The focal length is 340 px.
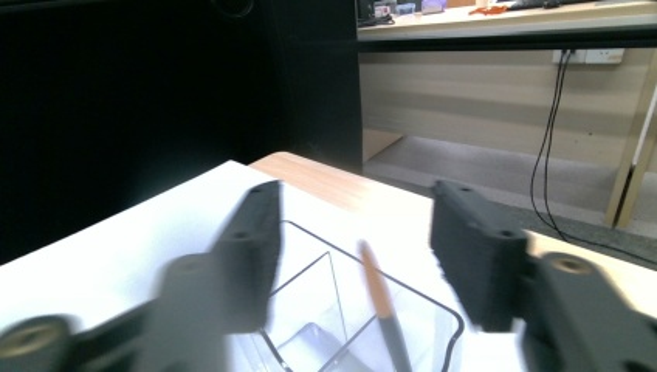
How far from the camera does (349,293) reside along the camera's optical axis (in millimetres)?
287

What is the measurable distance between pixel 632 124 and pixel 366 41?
0.86m

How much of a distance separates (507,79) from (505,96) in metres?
0.06

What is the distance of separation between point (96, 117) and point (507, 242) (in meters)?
1.29

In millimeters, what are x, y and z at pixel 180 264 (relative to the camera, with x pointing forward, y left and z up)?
(70, 31, -17)

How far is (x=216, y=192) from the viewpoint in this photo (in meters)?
0.49

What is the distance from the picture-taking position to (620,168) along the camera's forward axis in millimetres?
1097

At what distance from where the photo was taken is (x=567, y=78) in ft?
3.49

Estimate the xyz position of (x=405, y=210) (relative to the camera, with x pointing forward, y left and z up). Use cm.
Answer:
(41.1, -9.4, -3.0)

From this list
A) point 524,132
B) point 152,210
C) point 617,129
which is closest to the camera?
point 152,210

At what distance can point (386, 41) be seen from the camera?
1.05 metres

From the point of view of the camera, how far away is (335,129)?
1.38 m

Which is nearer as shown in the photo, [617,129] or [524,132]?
[617,129]

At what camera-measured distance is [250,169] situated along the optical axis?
54.4cm

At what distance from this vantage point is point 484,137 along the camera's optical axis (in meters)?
1.34

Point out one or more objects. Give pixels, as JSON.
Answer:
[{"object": "clear divided container", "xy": [349, 309]}]

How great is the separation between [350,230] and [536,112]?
1116 millimetres
